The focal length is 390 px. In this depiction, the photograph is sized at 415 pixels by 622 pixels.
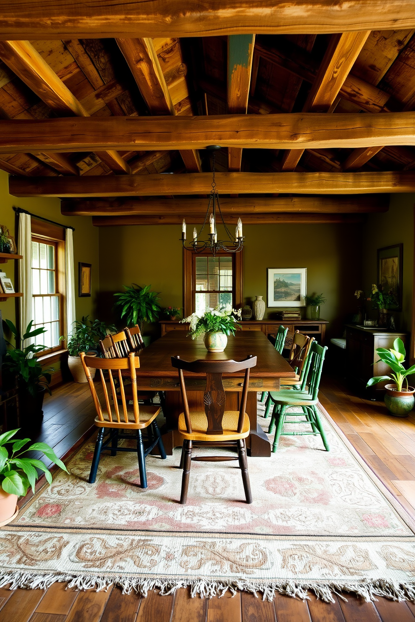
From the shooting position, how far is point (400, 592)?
1.77 metres

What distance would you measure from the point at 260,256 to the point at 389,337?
9.71 ft

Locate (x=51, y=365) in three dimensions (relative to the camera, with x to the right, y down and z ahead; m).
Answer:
(-2.23, 0.79, 5.53)

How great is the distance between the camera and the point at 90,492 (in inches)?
104

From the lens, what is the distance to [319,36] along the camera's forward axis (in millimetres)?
3184

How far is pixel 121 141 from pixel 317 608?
327 centimetres

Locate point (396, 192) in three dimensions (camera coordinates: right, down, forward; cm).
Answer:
(222, -140, 454)

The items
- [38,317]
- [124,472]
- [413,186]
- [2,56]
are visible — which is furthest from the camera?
[38,317]

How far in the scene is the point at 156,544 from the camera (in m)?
2.09

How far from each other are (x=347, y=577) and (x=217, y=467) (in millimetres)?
1324

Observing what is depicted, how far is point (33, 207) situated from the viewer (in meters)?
5.01

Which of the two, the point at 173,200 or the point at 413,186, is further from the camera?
the point at 173,200

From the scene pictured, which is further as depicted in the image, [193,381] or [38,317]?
[38,317]

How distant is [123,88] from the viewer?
13.0ft

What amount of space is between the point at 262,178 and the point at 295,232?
8.77ft

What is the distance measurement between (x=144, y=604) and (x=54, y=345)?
4642 mm

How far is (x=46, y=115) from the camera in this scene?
3850 mm

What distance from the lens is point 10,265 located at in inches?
178

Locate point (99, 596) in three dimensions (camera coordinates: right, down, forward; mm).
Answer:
(-495, 1309, 1771)

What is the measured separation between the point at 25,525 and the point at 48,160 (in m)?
3.60

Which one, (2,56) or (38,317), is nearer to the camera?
(2,56)

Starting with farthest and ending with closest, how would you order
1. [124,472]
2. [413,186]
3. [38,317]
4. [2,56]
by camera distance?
[38,317], [413,186], [124,472], [2,56]

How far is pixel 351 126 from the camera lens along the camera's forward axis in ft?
9.93
